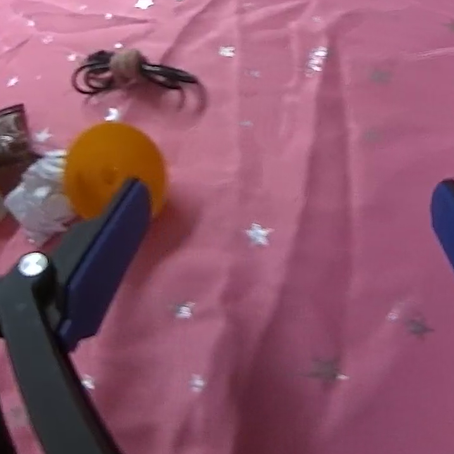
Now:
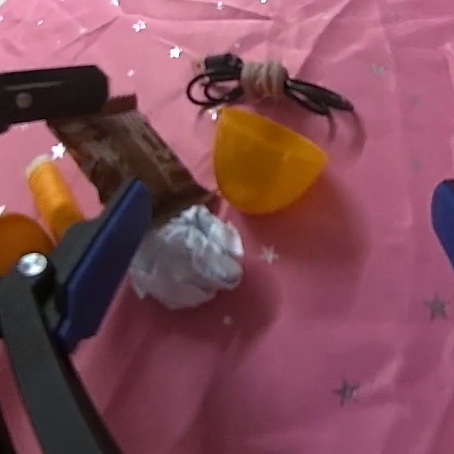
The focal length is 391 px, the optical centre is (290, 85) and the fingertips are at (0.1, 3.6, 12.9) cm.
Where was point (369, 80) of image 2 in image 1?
[217, 60]
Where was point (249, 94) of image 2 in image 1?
[119, 80]
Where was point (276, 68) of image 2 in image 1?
[133, 56]
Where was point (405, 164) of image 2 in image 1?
[238, 122]
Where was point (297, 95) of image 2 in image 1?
[156, 76]
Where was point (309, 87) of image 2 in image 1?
[164, 69]
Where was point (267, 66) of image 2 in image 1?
[125, 55]
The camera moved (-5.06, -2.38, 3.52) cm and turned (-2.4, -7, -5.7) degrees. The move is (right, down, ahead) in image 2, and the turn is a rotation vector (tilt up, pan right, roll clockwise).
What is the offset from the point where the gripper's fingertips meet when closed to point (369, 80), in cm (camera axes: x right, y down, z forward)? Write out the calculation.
Match in image 1: (217, 60)
Lens distortion: small
Corrected for the turn = (217, 60) rotated by (2.4, 7, 5.7) degrees = (269, 39)
Shift in x = 269 - 369 = -100 px
Pixels from centre = 269 - 290 = -21 px
Depth = (focal length · move right - pixels from centre · move ahead) / shift = (391 · (-5.06) - (-21) · 3.52) / (-100) = (-1978.46 - (-73.92)) / (-100) = -1904.54 / (-100) = 19.0 cm
Right of the camera = (x - centre x) · depth / focal length = (369 - 290) · 19.0 / 391 = 3.8 cm
Down from the camera = (y - centre y) · depth / focal length = (80 - 85) · 19.0 / 391 = -0.2 cm
Offset = (right, down, depth) - fingertips = (3.8, -0.2, 19.0) - (0.1, 3.6, 12.9) = (3.7, -3.8, 6.1) cm
Between the fingers? no
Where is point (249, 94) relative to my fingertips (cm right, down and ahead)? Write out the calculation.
Match in image 1: (119, 80)
Lens distortion: too large to triangulate
Depth ≈ 17.6 cm
Right of the camera = (x - centre x) · depth / focal length = (249 - 290) · 17.6 / 391 = -1.8 cm
Down from the camera = (y - centre y) · depth / focal length = (94 - 85) · 17.6 / 391 = 0.4 cm
Offset = (right, down, depth) - fingertips = (-1.8, 0.4, 17.6) - (0.1, 3.6, 12.9) = (-1.9, -3.2, 4.7) cm
Between the fingers? no
